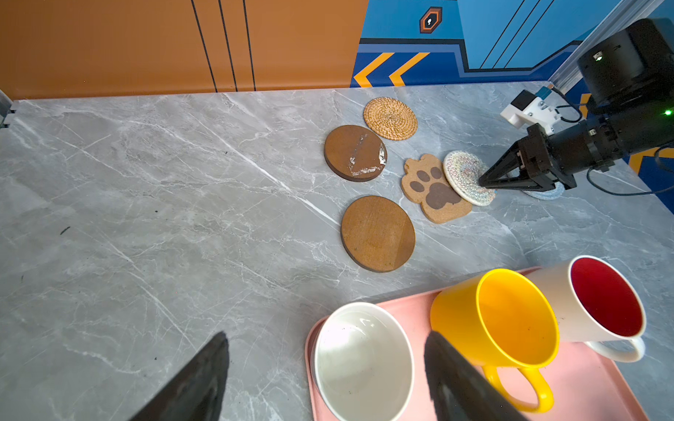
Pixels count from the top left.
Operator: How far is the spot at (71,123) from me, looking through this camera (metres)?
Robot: 0.365 m
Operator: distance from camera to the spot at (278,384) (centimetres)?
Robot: 26.7 cm
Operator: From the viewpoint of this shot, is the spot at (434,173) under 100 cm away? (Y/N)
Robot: Y
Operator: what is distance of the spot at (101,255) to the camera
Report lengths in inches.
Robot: 11.5 in
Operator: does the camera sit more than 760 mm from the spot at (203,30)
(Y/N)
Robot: N
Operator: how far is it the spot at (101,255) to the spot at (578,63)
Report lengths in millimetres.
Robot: 632 mm
